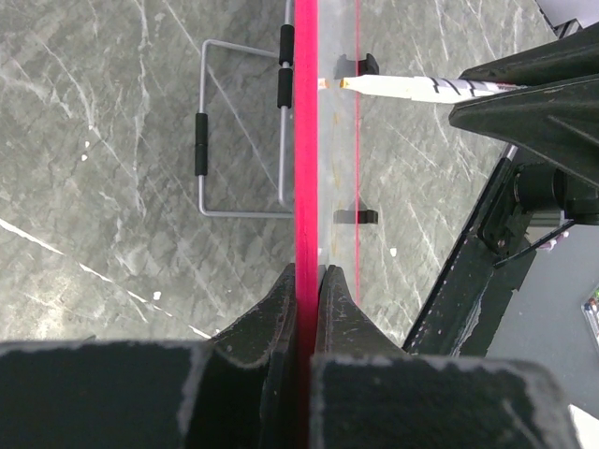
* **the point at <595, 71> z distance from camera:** 141 mm
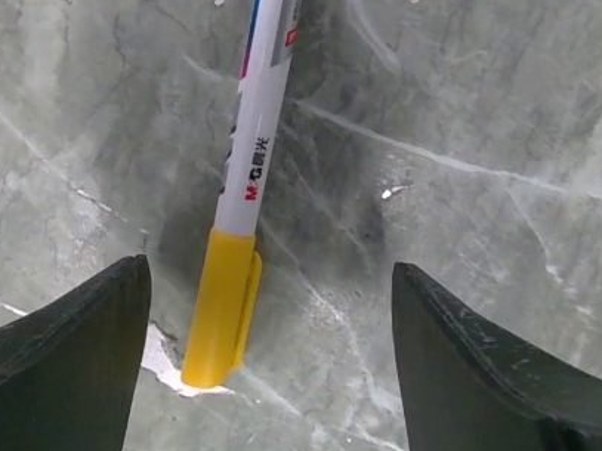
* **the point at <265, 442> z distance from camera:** 183 mm
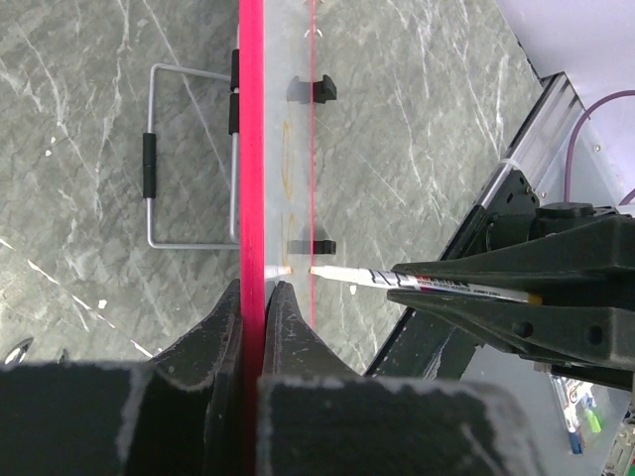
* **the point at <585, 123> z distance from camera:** 690 mm
